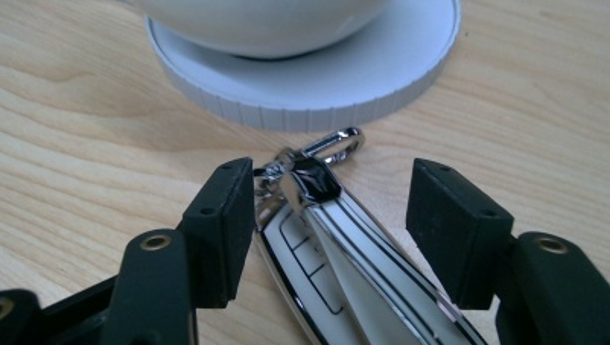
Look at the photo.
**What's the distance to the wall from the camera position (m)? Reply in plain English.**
There isn't a wall in this view.

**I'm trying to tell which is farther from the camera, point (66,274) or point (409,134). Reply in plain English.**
Point (409,134) lies farther out.

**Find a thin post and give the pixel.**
I can't see the thin post here.

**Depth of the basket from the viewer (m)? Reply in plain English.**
I can't find the basket in this picture.

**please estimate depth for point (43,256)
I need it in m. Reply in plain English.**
0.124 meters or so.

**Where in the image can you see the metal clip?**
(336,146)

